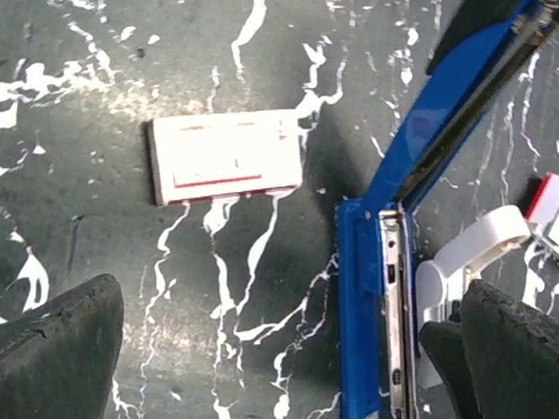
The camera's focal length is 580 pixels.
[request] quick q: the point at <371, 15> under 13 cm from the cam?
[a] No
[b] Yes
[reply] a
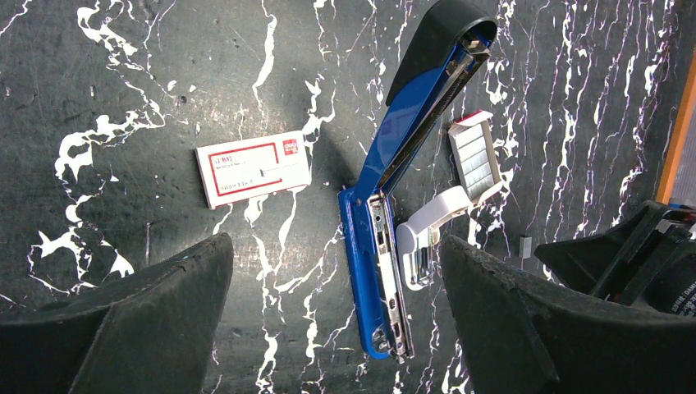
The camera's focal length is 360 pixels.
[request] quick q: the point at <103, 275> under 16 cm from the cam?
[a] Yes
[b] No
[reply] b
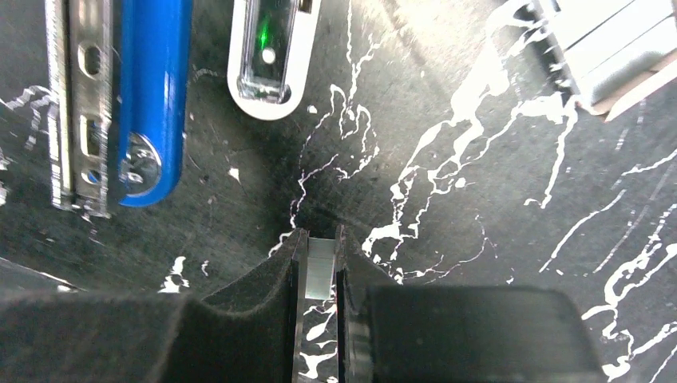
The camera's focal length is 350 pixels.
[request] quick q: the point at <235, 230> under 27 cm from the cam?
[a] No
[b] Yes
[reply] b
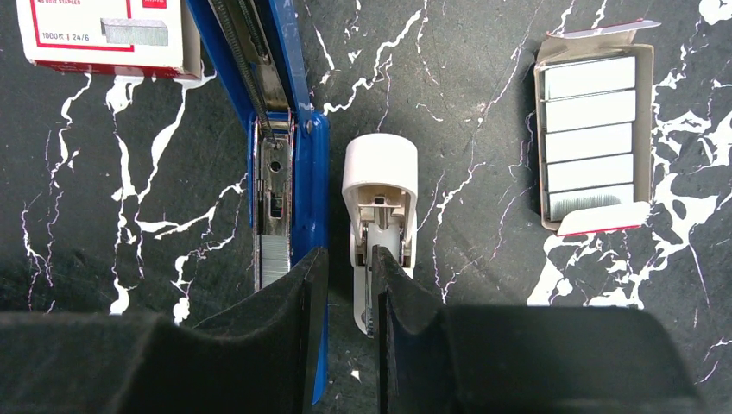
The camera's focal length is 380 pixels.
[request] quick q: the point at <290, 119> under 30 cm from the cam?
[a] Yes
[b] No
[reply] a
